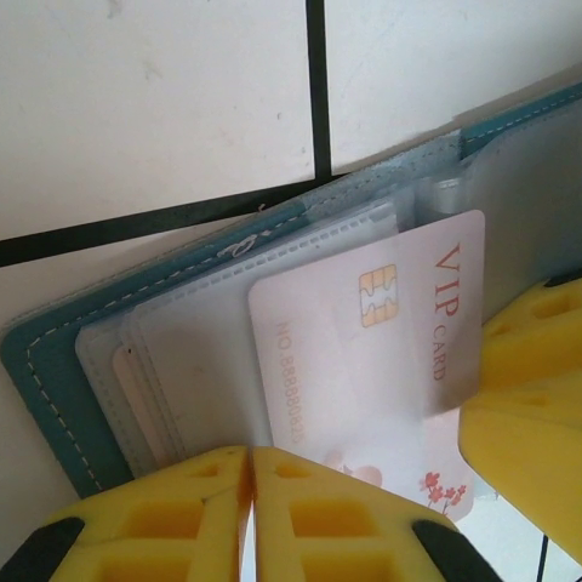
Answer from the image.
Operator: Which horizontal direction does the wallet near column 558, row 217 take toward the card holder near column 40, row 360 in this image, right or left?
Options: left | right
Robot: left
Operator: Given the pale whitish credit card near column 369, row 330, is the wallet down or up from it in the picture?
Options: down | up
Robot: up
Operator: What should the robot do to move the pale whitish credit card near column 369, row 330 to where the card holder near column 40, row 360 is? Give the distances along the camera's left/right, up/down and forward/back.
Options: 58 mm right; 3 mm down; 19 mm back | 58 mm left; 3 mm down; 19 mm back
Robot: 58 mm left; 3 mm down; 19 mm back
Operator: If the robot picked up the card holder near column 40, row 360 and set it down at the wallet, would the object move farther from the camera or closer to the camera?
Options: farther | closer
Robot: farther
